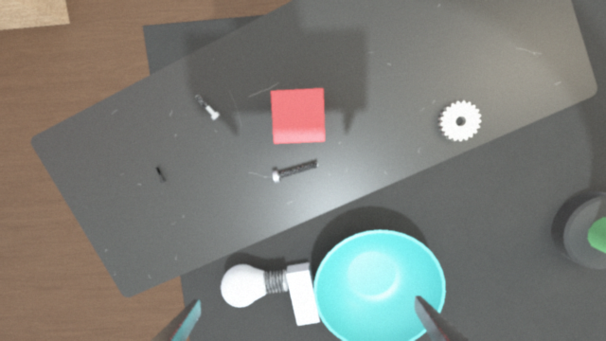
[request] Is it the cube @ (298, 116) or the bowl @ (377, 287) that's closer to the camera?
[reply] The cube
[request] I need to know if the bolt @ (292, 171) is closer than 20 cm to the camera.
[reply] Nope
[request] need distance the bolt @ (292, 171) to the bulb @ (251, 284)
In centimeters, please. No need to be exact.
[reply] Approx. 14 cm
